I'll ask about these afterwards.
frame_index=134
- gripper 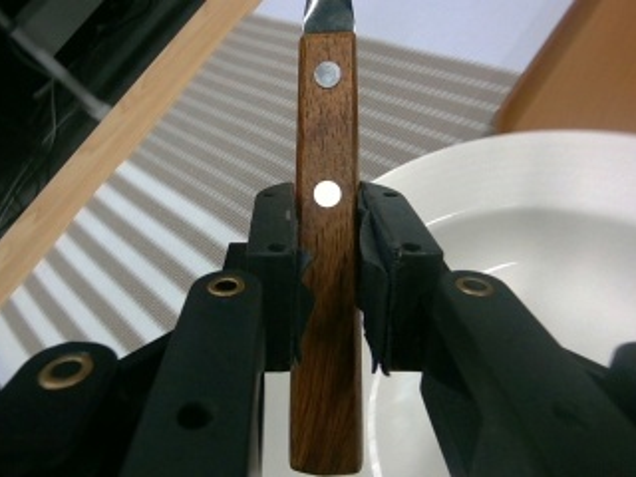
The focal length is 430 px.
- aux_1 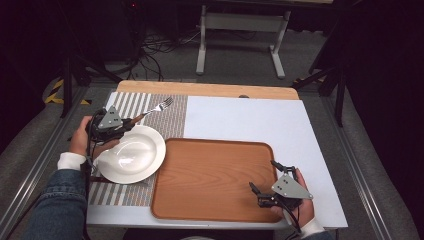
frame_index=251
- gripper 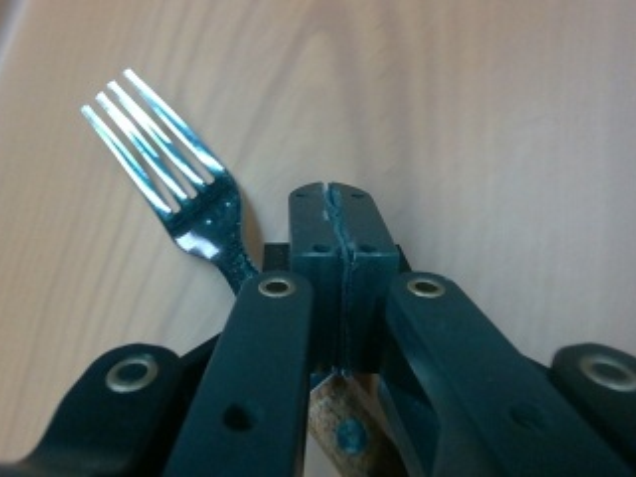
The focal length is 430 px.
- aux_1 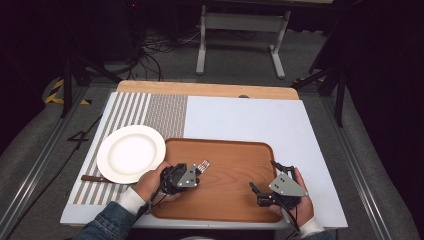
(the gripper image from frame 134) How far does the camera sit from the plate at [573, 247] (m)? around 0.17 m
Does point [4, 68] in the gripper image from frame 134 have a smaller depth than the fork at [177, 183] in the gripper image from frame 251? nope
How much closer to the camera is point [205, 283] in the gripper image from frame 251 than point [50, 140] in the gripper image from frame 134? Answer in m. 1.39 m
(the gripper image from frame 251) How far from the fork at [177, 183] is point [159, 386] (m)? around 0.08 m
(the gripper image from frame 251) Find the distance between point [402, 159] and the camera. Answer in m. around 0.11 m
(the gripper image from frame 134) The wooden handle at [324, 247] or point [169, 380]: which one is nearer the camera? point [169, 380]
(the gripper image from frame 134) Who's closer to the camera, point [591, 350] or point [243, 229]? point [591, 350]
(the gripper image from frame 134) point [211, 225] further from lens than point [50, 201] nope
